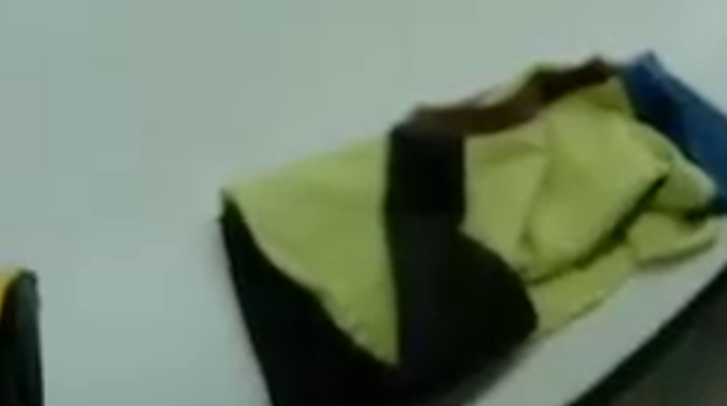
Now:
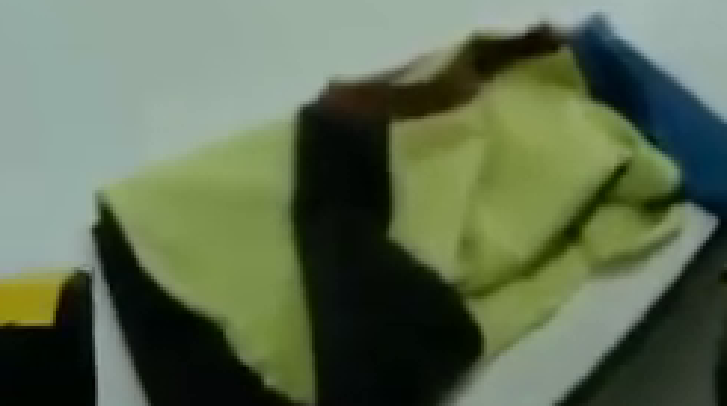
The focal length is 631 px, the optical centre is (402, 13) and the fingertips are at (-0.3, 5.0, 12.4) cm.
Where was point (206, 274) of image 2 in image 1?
[311, 255]
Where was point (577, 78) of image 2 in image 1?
[624, 104]
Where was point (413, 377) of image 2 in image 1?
[479, 346]
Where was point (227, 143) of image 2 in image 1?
[329, 153]
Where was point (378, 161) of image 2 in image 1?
[455, 169]
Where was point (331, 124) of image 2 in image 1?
[415, 140]
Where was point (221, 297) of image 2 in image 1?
[323, 274]
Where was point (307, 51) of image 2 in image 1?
[383, 80]
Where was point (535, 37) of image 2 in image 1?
[590, 69]
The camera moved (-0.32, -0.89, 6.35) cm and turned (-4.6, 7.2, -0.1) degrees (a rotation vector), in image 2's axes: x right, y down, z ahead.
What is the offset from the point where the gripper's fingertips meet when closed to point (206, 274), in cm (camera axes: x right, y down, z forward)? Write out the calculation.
Same point in image 1: (311, 255)
Lens distortion: too large to triangulate
Depth by eye ≈ 22.6 cm
Right of the camera ≈ -7.8 cm
Down from the camera ≈ 10.4 cm
From the fingertips = (right, down, depth) - fingertips = (-7.8, 10.4, 22.6) - (-0.3, 5.0, 12.4) = (-7.5, 5.4, 10.2) cm
Between the fingers? no
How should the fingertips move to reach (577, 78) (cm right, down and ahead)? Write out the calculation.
Same point in image 1: (624, 104)
Lens distortion: too large to triangulate
Depth by eye ≈ 33.5 cm
Right of the camera ≈ 9.6 cm
Down from the camera ≈ 3.6 cm
From the fingertips = (right, down, depth) - fingertips = (9.6, 3.6, 33.5) - (-0.3, 5.0, 12.4) = (9.9, -1.4, 21.1) cm
Between the fingers? no
